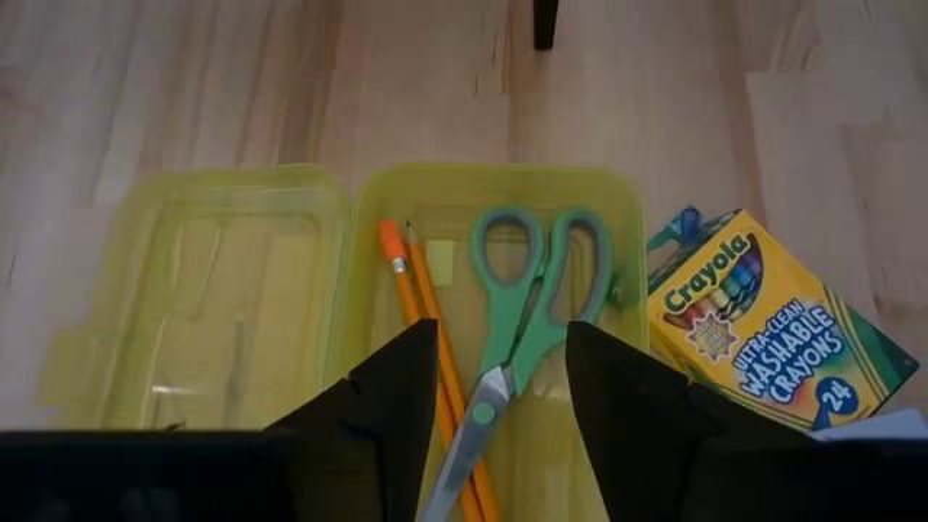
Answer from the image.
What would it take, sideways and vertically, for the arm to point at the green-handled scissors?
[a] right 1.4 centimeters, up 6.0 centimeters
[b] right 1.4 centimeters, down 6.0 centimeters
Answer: b
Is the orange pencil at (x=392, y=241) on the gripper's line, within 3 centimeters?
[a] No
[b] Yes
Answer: a
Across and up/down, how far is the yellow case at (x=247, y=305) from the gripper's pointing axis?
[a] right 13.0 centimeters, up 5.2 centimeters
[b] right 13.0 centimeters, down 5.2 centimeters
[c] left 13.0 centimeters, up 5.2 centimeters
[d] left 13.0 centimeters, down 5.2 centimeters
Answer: d
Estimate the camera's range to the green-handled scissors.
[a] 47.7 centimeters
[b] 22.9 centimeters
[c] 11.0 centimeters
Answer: b
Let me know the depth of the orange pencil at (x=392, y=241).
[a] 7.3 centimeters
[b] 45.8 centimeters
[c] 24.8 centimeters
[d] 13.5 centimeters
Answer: c
